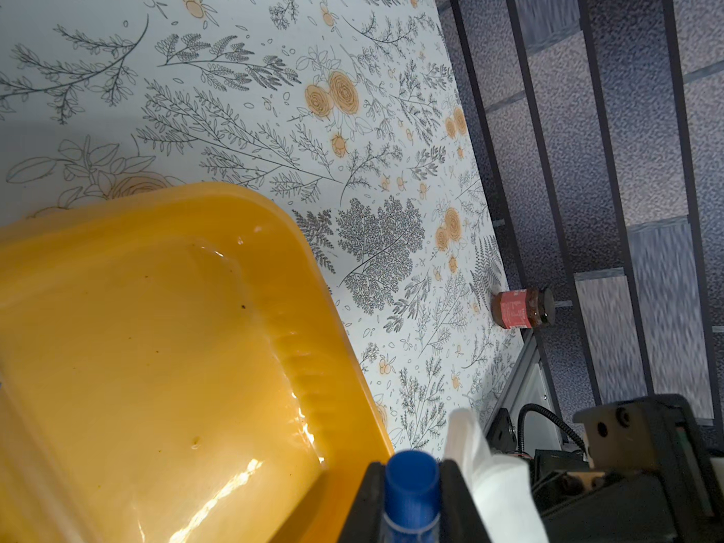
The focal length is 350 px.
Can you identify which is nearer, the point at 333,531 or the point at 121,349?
the point at 121,349

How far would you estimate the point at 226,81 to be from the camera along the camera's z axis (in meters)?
0.27

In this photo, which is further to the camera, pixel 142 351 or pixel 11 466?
pixel 142 351

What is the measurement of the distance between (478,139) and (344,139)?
36.0cm

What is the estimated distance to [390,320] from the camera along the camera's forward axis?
1.181 ft

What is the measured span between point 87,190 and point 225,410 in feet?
0.45

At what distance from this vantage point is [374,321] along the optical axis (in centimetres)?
34.4

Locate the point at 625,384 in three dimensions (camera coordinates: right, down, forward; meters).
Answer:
(0.495, 0.198, 0.590)

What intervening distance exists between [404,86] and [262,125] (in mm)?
229

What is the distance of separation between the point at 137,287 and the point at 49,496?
0.09 m

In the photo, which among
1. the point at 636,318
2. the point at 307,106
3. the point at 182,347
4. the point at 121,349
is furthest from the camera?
the point at 636,318

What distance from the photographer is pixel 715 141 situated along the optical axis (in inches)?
16.09

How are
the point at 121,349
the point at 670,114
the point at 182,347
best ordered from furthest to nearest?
the point at 670,114, the point at 182,347, the point at 121,349

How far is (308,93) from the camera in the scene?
1.053ft

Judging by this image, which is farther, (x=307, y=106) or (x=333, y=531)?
(x=307, y=106)

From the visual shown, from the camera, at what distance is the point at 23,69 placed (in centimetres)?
19.3

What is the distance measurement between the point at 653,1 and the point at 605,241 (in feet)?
1.01

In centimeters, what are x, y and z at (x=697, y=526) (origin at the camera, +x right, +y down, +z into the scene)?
(12.5, 8.9, 11.2)

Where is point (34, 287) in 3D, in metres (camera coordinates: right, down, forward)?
(-0.148, 0.007, 0.181)

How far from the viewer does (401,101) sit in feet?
1.40

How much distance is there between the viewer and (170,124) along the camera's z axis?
9.29 inches

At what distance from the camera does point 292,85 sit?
309 mm

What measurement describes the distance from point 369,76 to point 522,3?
1.025 feet
